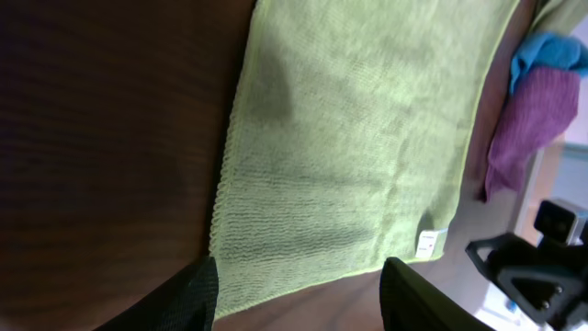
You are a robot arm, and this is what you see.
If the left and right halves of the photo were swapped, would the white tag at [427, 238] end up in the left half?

yes

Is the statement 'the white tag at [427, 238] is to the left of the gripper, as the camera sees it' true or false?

false

